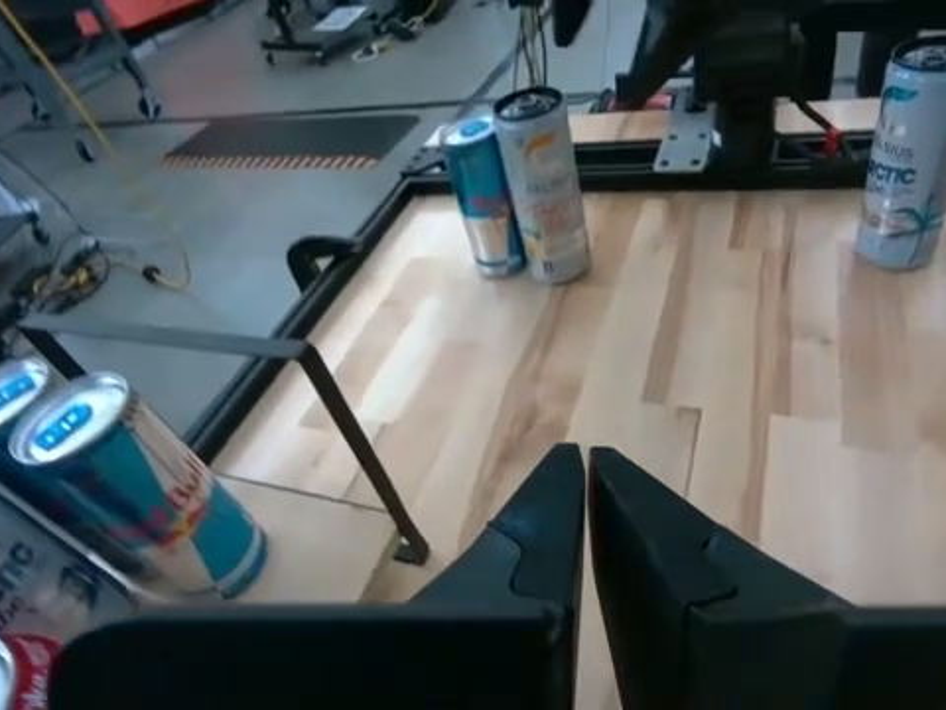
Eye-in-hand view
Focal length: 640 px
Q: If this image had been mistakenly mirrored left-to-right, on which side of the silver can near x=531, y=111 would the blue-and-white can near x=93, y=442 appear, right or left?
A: right
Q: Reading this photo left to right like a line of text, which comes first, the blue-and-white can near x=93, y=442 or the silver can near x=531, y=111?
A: the blue-and-white can
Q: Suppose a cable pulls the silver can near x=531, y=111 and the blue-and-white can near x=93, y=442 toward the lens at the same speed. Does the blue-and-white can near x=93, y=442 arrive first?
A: yes
